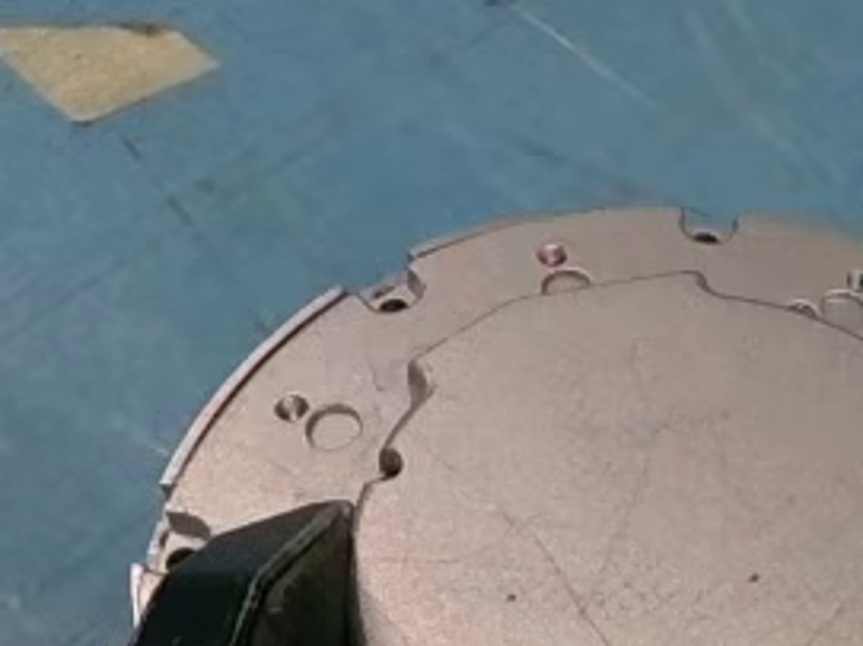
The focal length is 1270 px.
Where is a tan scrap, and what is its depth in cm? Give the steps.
Pixel: (93, 62)
Opposite edges: (17, 73), (208, 73)
Size in pixels = 208 - 17 = 191 px
True size ≈ 2.7 cm
Depth = focal length * true size / size in pixels = 1270 * 2.7 / 191 = 18.0 cm
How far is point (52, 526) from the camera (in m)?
0.138
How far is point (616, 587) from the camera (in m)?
0.094
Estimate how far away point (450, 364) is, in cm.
10.6
